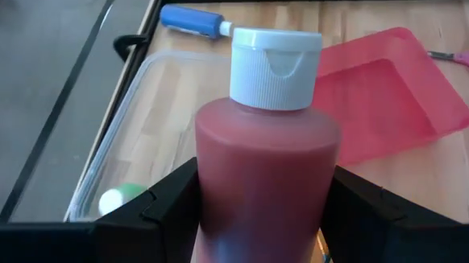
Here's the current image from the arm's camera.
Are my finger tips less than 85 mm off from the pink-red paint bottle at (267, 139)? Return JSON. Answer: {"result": true}
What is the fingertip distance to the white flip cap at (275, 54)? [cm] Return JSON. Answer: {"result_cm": 5.3}
